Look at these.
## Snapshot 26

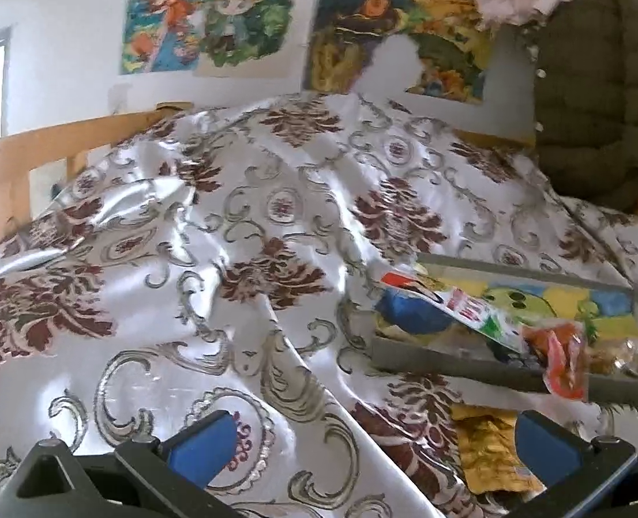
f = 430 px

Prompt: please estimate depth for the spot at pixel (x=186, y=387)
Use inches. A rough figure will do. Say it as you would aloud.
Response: Eleven inches

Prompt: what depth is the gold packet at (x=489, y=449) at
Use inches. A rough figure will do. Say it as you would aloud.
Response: Eleven inches

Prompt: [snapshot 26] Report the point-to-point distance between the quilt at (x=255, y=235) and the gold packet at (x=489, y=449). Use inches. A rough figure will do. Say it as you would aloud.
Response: Seventeen inches

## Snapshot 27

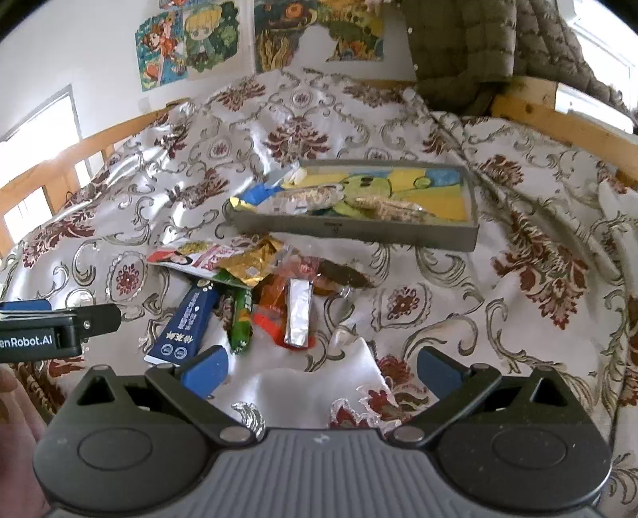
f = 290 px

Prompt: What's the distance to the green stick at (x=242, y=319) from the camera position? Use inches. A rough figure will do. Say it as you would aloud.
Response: Eleven inches

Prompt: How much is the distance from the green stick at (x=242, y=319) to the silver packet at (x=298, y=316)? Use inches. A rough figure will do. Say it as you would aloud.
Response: Two inches

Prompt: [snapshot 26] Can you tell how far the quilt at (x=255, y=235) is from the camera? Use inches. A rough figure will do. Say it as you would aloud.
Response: Twenty-four inches

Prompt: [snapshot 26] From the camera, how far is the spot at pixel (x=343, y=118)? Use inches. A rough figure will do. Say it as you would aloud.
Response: Thirty-three inches

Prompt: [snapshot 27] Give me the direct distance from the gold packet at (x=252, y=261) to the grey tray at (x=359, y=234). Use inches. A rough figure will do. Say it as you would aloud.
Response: Five inches

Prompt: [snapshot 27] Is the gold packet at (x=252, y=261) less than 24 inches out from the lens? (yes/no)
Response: Yes

